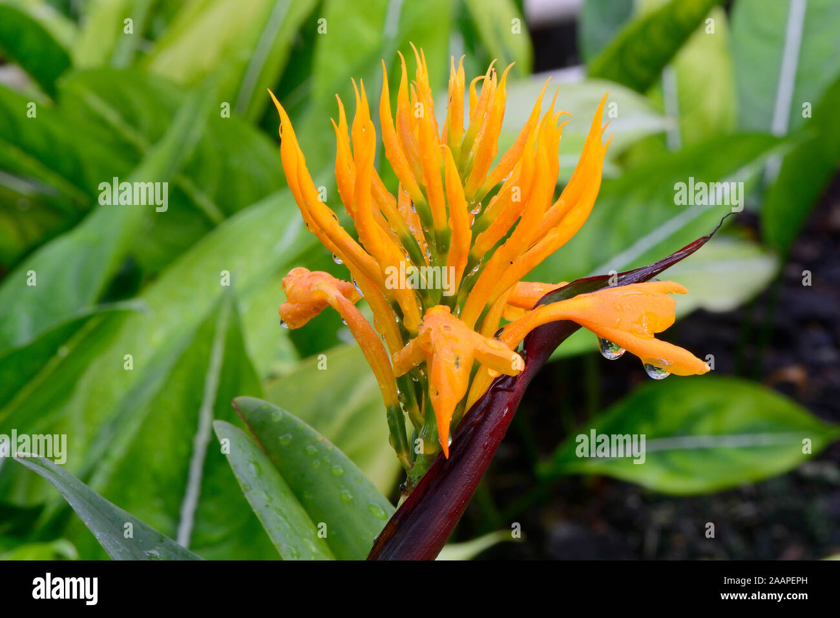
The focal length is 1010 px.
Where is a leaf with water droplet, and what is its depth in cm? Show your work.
Pixel: (108, 519)
Edge pixels: (16, 458), (199, 559)
Size in the image = √((199 - 16)² + (559 - 458)²) = 209 px
Actual size ≈ 5.6 cm
Distance = focal length × actual size / size in the image = 1010 × 5.6 / 209 = 27.1 cm
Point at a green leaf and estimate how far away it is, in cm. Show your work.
Pixel: (181, 444)
Edge pixels: (173, 537), (223, 295)
Size in the image = √((223 - 173)² + (537 - 295)²) = 247 px
Actual size ≈ 9.7 cm
Distance = focal length × actual size / size in the image = 1010 × 9.7 / 247 = 39.7 cm
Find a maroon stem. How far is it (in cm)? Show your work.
Pixel: (486, 433)
Edge pixels: (383, 559), (718, 226)
Size in the image = √((718 - 383)² + (559 - 226)²) = 472 px
Actual size ≈ 11.8 cm
Distance = focal length × actual size / size in the image = 1010 × 11.8 / 472 = 25.2 cm
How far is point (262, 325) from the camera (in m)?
0.521
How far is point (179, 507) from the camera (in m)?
0.393
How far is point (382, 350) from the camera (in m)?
0.261
